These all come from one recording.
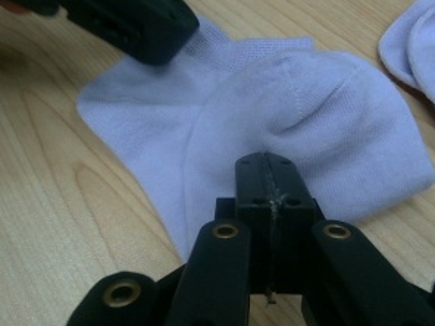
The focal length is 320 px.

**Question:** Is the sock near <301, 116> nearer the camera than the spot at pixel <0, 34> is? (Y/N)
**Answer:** Y

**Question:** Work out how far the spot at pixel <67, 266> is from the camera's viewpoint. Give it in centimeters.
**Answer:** Around 10.8 centimetres.

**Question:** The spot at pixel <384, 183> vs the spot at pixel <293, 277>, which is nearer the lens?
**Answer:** The spot at pixel <293, 277>.

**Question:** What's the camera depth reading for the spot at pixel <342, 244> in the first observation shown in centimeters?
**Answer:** Looks like 6.4 centimetres.

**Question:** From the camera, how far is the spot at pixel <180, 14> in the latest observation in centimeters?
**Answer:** 11.4 centimetres from the camera.

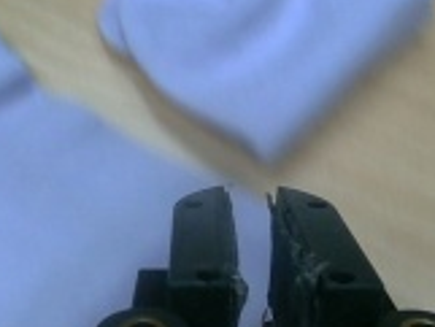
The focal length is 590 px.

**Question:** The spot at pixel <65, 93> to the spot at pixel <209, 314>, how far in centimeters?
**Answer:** approx 13.9 centimetres

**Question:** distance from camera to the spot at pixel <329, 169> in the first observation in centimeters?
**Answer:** 9.7 centimetres or so.

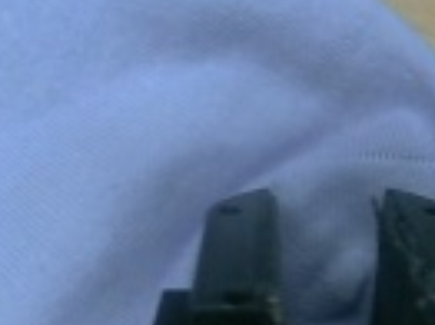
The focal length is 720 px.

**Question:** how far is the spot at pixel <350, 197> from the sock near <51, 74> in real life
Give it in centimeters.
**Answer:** Best guess: 5.0 centimetres.

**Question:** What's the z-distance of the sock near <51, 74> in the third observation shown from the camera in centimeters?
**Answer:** Estimated at 11.5 centimetres.

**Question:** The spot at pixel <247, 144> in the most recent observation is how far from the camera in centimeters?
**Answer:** About 10.2 centimetres from the camera.

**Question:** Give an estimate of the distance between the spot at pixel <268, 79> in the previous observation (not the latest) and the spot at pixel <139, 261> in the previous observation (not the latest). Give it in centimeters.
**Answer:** Just about 6.5 centimetres.

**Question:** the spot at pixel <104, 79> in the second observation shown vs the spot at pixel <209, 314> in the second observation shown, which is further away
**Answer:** It would be the spot at pixel <104, 79> in the second observation shown.

